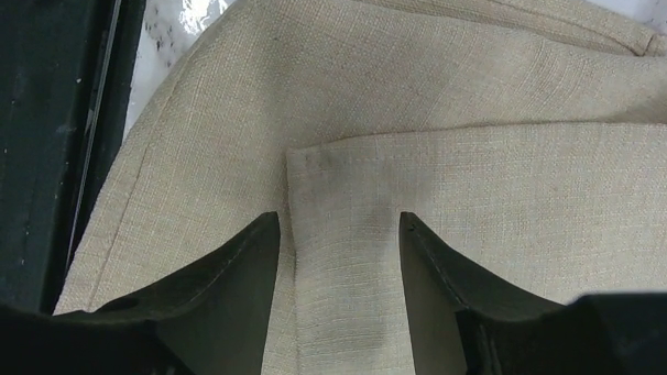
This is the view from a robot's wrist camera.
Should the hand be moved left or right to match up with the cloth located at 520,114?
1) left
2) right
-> 2
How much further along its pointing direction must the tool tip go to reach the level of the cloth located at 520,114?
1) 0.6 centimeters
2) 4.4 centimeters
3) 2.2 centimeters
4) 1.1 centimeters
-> 2
